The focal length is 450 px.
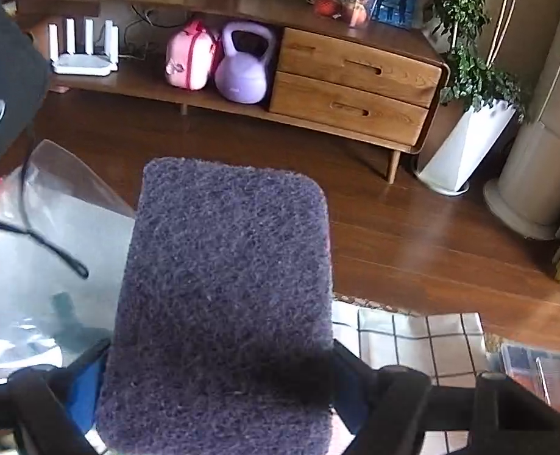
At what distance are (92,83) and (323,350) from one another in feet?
5.092

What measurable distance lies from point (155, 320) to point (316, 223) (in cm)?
5.9

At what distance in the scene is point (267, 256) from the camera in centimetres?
13.4

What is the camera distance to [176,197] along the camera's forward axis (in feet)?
0.455

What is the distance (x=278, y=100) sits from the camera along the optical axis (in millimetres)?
1401

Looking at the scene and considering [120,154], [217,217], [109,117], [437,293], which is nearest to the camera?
[217,217]

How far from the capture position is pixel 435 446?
1.051ft

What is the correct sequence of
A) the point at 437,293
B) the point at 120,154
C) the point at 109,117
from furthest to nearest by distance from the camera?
the point at 109,117
the point at 120,154
the point at 437,293

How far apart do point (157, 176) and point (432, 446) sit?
0.310 metres

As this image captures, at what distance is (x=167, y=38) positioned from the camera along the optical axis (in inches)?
62.34

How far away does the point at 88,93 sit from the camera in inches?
64.28

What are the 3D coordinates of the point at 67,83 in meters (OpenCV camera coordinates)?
(-0.727, -0.515, 1.407)

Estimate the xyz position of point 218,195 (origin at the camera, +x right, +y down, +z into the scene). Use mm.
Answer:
(-19, -10, 143)

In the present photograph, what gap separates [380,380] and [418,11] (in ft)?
5.383

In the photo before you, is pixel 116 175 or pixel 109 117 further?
pixel 109 117

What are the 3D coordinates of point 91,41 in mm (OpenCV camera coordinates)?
(-673, -696, 1468)

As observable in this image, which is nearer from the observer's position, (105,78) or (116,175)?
(116,175)

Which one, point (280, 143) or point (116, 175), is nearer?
point (116, 175)

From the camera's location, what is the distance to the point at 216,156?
148.2 cm

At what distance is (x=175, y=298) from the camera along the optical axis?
0.121 m

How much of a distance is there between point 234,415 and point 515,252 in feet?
5.193

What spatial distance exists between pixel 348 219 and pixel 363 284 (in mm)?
256

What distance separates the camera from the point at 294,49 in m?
1.288
